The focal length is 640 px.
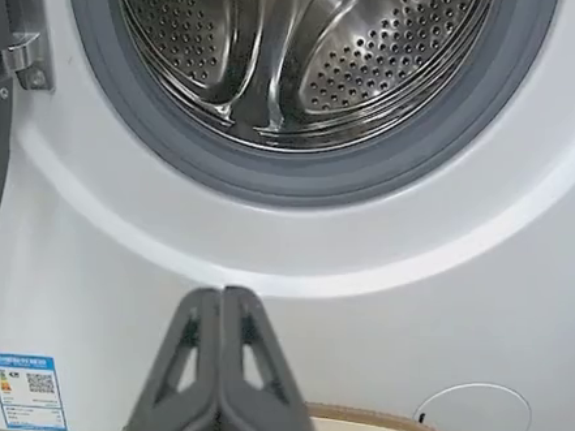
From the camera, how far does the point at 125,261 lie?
1.782 ft

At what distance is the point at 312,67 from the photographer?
50.5cm

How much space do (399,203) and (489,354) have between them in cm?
17.2

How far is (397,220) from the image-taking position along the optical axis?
0.54 meters

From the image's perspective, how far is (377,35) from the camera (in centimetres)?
49.4

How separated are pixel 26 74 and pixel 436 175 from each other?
0.33m

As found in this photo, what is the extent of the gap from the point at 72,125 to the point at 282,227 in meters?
0.19

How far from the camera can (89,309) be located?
0.57m

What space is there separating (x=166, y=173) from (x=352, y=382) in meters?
0.26

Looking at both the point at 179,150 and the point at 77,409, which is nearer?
the point at 179,150

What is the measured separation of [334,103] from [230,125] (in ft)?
0.28

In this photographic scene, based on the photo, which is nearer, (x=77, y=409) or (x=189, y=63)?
(x=189, y=63)

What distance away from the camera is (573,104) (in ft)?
1.61

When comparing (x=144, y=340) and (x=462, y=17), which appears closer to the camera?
(x=462, y=17)

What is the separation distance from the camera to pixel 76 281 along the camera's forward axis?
553 millimetres

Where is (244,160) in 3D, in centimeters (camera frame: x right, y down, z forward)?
(-3.7, -4.5, 53.4)

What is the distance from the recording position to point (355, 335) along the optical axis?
57.6 cm

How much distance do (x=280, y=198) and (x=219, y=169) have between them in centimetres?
5.6

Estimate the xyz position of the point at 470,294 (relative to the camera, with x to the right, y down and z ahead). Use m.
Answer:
(0.154, 0.069, 0.552)

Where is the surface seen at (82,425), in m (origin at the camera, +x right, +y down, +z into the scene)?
(-0.216, 0.221, 0.642)

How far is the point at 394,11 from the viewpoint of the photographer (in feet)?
1.59
